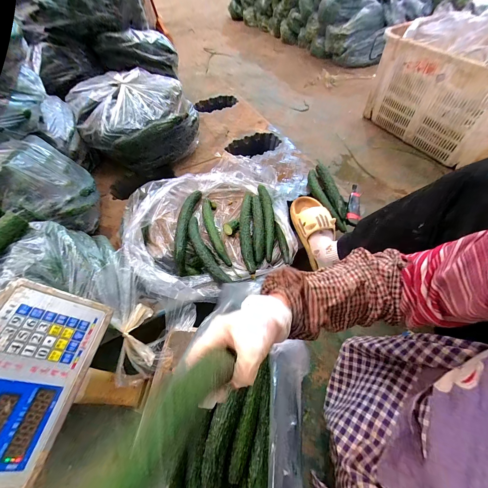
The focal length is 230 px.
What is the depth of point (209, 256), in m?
0.63
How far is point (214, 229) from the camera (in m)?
0.68
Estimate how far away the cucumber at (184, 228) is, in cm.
70.6
